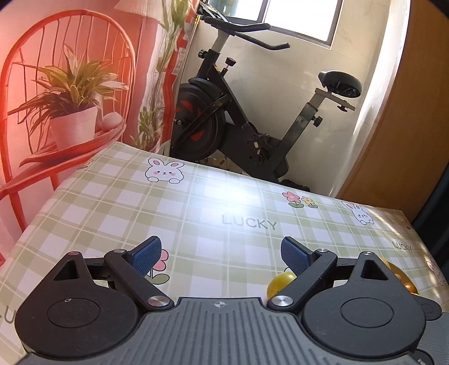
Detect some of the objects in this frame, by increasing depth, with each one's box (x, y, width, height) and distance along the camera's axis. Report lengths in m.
1. yellow-green fruit: [267, 271, 29, 28]; 0.198 m
2. black exercise bike: [170, 1, 192, 182]; 1.085 m

